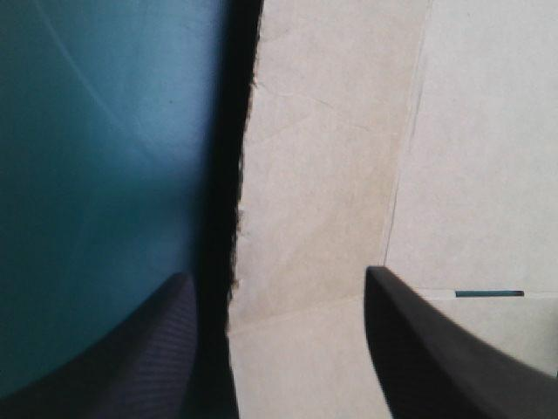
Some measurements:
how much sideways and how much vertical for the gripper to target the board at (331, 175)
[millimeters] right: 26 millimetres, up: 5 millimetres
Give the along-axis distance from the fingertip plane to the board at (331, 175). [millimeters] approximately 94 millimetres
